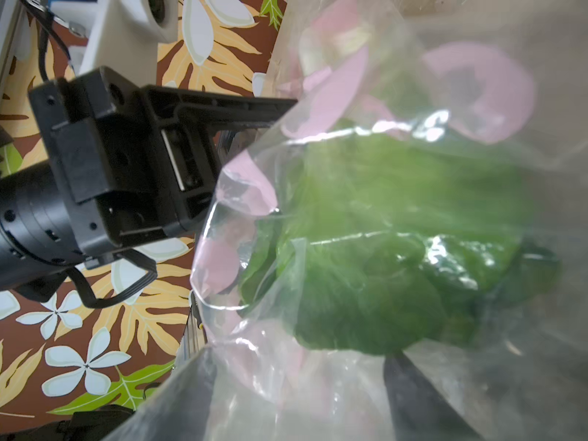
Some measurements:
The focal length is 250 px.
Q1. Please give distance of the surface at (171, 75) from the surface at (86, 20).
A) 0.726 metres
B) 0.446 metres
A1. B

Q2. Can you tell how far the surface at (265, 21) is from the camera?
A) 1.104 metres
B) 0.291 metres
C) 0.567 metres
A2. C

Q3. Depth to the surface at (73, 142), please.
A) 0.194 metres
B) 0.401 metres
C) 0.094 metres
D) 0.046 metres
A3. C

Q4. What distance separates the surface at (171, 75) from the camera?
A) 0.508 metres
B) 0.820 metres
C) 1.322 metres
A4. A

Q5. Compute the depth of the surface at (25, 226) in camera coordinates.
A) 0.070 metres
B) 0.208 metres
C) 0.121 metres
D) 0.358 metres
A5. C

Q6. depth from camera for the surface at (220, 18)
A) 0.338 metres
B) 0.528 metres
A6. B

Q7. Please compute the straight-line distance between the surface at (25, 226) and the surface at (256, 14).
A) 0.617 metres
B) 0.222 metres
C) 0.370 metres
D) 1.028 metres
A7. A

